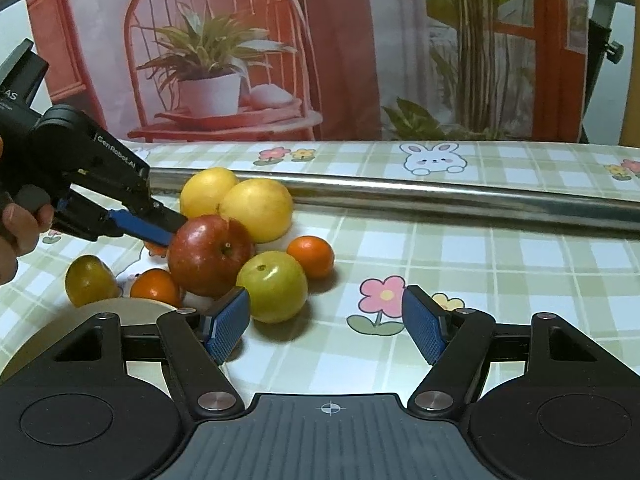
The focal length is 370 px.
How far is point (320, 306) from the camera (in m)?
0.250
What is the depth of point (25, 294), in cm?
28.6
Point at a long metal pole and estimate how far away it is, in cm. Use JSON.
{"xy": [407, 196], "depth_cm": 31.0}
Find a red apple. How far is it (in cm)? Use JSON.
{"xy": [210, 248], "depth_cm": 24.6}
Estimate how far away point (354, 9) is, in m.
0.554
